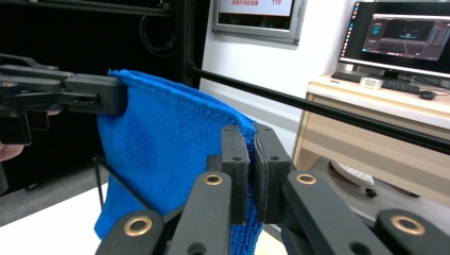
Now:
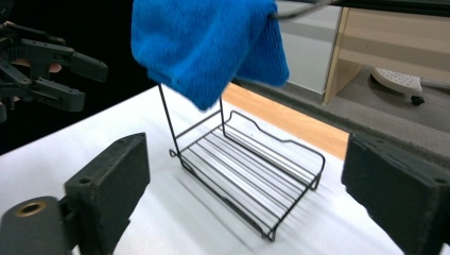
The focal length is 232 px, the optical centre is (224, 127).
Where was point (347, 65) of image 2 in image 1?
[309, 153]
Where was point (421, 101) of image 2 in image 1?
[374, 194]
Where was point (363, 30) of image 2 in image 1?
[323, 127]
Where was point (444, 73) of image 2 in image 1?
[391, 176]
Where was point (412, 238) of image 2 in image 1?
on the gripper
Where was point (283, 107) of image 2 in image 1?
hidden
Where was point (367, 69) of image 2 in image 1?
[326, 158]
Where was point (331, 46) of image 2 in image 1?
[295, 136]
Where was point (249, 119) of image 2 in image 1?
hidden
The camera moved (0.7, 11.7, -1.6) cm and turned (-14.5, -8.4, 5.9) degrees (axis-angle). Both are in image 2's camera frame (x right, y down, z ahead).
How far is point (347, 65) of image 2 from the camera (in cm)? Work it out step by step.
In image 1: (309, 153)
Lens distortion: small
With the camera's turn undone = (309, 153) rotated by (14.5, 8.4, -5.9) degrees = (350, 82)
Shift in y = 82 - 65 = 17 px
Pixels from centre = 82 - 127 = -45 px
Depth = (focal length * move down - pixels from centre * move ahead) / shift = (232 * 11.7 - (-45) * (-1.6)) / 17 = (2714.4 - 72) / 17 = 2642.4 / 17 = 155.4 cm
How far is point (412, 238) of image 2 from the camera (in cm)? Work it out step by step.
In image 1: it moves with the camera, so can't triangulate
Depth by eye: about 6.4 cm
